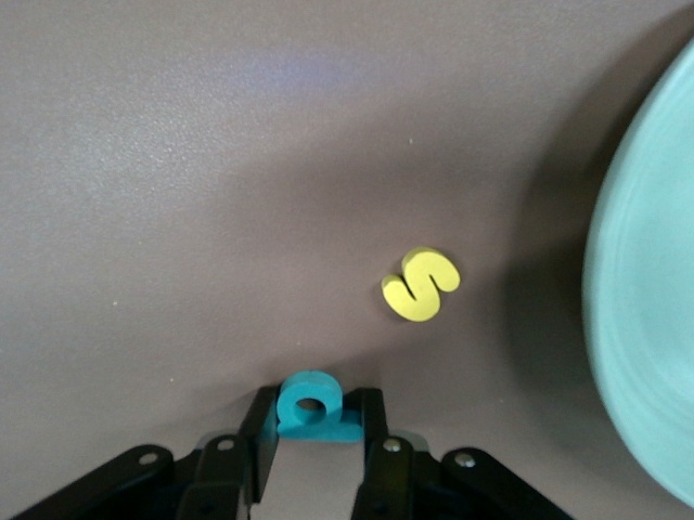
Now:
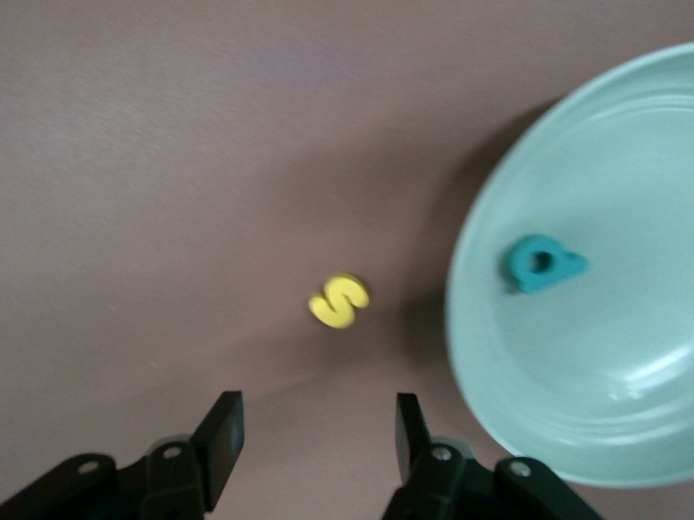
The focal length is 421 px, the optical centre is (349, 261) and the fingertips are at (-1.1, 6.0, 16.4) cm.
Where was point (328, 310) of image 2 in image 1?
[407, 298]
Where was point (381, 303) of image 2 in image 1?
[476, 283]
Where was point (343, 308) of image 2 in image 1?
[426, 293]
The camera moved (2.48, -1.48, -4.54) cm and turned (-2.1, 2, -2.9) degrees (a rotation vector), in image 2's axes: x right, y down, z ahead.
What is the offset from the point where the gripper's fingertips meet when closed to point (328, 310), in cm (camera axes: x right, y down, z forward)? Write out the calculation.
Same point in image 1: (407, 298)
Lens distortion: small
Corrected for the turn = (407, 298) rotated by (2.1, -2, 2.9) degrees = (390, 285)
Parallax in x = 390 - 328 = 62 px
Pixels from centre = 390 - 349 = 41 px
Depth = (focal length * move right - pixels from centre * move ahead) / parallax = (421 * 2.48 - 41 * (-4.54)) / 62 = (1044.08 - (-186.14)) / 62 = 1230.22 / 62 = 19.8 cm
Right of the camera = (x - centre x) * depth / focal length = (328 - 349) * 19.8 / 421 = -1.0 cm
Down from the camera = (y - centre y) * depth / focal length = (310 - 261) * 19.8 / 421 = 2.3 cm
From the fingertips = (right, down, depth) - fingertips = (-1.0, 2.3, 19.8) - (-1.1, 6.0, 16.4) = (0.1, -3.7, 3.4) cm
Would the fingertips close on that exact spot? no
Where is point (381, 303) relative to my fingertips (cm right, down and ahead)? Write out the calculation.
Same point in image 1: (476, 283)
Lens distortion: small
Corrected for the turn = (476, 283) rotated by (2.1, -2, 2.9) degrees = (459, 273)
Parallax in x = 459 - 381 = 78 px
Pixels from centre = 459 - 349 = 110 px
Depth = (focal length * move right - pixels from centre * move ahead) / parallax = (421 * 2.48 - 110 * (-4.54)) / 78 = (1044.08 - (-499.4)) / 78 = 1543.48 / 78 = 19.8 cm
Right of the camera = (x - centre x) * depth / focal length = (381 - 349) * 19.8 / 421 = 1.5 cm
Down from the camera = (y - centre y) * depth / focal length = (303 - 261) * 19.8 / 421 = 2.0 cm
From the fingertips = (right, down, depth) - fingertips = (1.5, 2.0, 19.8) - (-1.1, 6.0, 16.4) = (2.6, -4.0, 3.4) cm
Would the fingertips close on that exact spot? no
